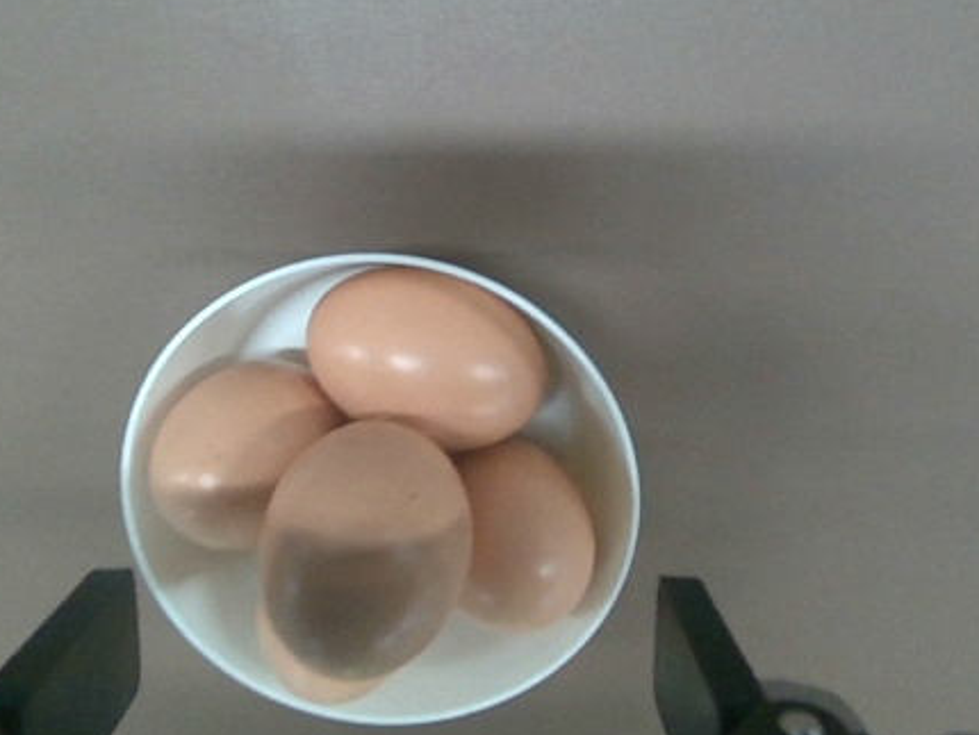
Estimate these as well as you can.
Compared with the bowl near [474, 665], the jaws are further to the left in the image.
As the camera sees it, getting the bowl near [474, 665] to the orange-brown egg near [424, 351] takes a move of 0.011 metres to the left, 0.079 metres up and 0.018 metres back.
